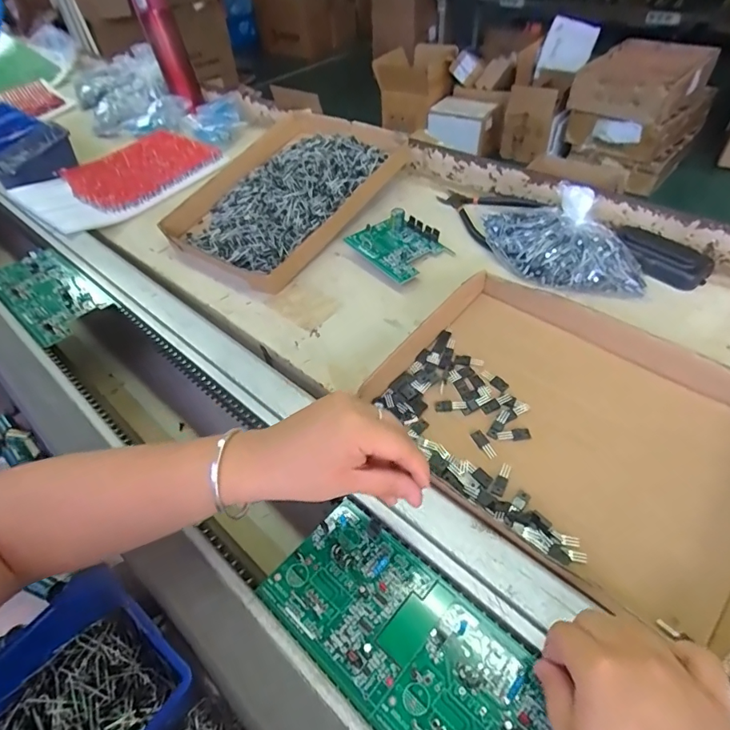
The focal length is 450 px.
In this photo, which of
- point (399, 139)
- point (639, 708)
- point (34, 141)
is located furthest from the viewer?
point (34, 141)

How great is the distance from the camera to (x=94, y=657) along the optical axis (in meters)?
0.326

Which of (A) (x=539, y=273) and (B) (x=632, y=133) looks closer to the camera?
(A) (x=539, y=273)

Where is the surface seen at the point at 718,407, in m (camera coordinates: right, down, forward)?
(0.307, 0.037, 0.394)

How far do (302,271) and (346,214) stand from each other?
0.102 metres

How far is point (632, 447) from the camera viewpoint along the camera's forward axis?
15.24 inches

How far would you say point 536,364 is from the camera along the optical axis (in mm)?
444

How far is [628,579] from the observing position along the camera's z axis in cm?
33.0

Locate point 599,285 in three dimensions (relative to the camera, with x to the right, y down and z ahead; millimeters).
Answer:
(258, -88, 500)

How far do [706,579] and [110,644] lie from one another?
432 millimetres

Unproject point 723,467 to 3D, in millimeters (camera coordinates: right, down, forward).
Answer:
(290, 83, 367)

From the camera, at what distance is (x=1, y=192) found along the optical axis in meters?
0.844

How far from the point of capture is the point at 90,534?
12.04 inches

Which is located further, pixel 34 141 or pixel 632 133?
pixel 632 133

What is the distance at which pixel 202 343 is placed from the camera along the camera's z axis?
1.692ft

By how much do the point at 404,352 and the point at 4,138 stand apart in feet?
3.836

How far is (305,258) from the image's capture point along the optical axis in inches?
23.54

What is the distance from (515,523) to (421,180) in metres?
0.565

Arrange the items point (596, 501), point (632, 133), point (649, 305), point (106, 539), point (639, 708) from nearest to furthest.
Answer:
point (639, 708) → point (106, 539) → point (596, 501) → point (649, 305) → point (632, 133)

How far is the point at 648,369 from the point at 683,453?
8.3cm

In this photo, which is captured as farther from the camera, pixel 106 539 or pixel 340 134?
pixel 340 134

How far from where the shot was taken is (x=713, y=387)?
0.396m

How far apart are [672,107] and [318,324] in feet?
8.609
